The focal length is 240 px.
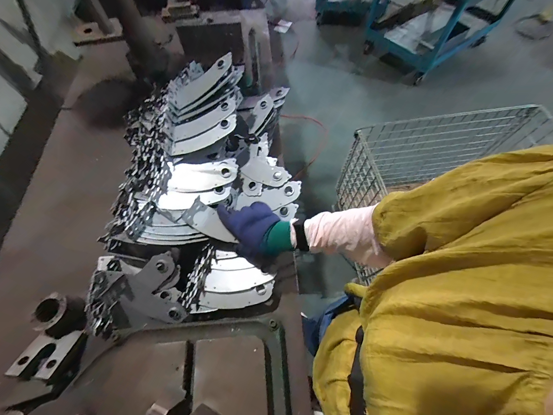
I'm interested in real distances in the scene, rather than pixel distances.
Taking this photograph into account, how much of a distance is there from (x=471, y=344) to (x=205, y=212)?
513 mm

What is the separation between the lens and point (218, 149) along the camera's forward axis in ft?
2.120

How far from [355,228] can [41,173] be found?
3.228 ft

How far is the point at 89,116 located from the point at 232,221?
775 mm

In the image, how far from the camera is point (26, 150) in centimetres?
112.8

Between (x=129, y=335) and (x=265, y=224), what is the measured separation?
38.9 centimetres

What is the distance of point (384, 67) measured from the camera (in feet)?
6.327

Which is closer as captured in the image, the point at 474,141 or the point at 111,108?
the point at 111,108

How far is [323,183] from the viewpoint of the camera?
5.877 feet

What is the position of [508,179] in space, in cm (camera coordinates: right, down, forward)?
(18.8, -2.2, 19.8)

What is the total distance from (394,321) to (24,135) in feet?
5.287

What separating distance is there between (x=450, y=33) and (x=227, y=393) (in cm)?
244.7

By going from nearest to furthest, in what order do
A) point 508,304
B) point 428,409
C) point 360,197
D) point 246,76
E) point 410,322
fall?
1. point 508,304
2. point 428,409
3. point 410,322
4. point 246,76
5. point 360,197

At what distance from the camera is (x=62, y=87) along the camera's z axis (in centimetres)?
124.1

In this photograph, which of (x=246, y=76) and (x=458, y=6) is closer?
(x=246, y=76)

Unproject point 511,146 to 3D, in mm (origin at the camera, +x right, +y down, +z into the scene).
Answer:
(1064, -277, 1110)

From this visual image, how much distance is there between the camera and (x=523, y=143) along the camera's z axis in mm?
1096

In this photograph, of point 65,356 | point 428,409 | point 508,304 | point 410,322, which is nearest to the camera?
point 508,304

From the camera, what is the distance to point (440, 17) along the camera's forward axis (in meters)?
1.740

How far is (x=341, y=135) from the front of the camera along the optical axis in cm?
141.2

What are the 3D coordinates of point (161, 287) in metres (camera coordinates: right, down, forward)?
(-0.262, 0.181, 0.556)

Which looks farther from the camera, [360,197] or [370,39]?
[370,39]

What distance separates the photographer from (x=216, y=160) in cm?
64.6
